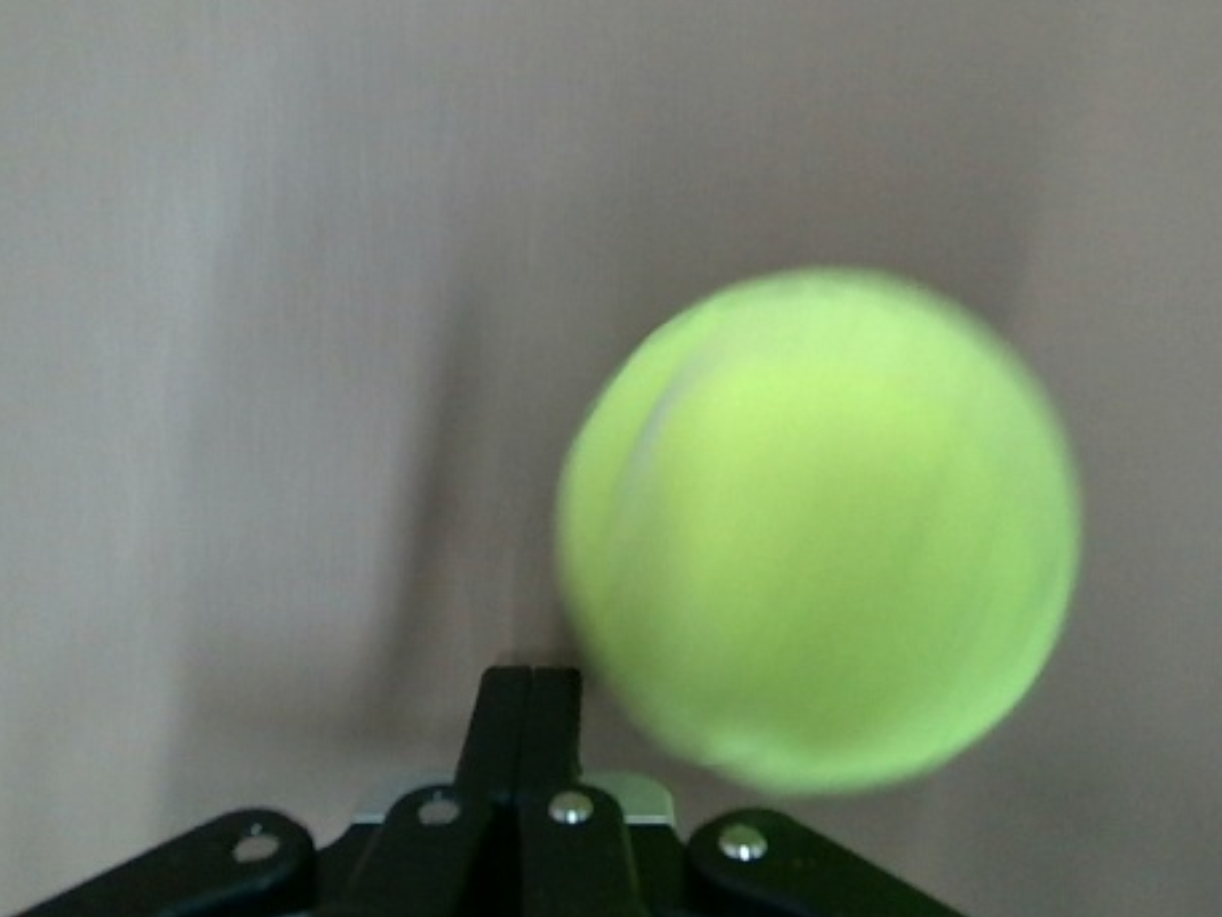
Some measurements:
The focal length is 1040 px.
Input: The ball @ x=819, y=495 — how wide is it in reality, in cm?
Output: 7.9 cm.
